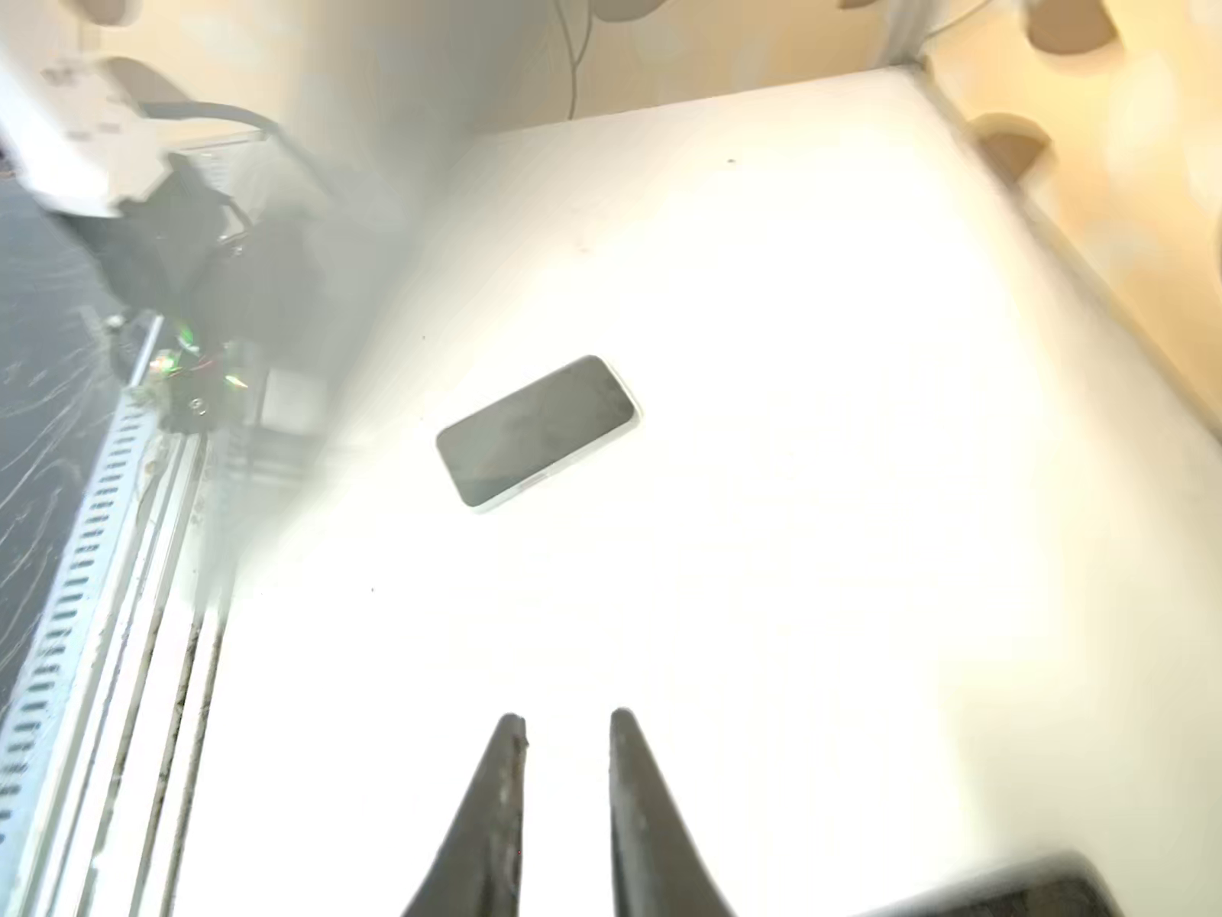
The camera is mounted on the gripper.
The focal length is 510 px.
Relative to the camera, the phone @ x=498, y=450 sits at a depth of 392 millimetres.
